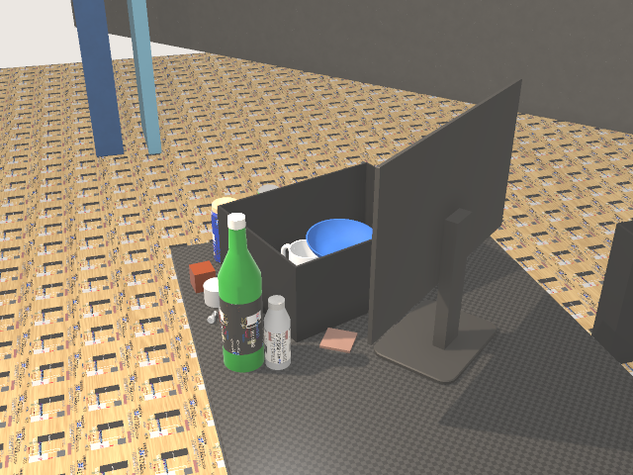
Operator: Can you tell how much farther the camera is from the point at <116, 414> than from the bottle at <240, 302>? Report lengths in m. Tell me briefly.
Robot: Looks like 1.08 m.
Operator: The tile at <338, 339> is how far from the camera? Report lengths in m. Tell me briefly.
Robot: 1.45 m.
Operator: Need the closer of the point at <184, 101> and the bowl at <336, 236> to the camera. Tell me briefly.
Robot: Going with the bowl at <336, 236>.
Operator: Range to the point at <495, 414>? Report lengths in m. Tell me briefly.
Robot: Maybe 1.28 m.
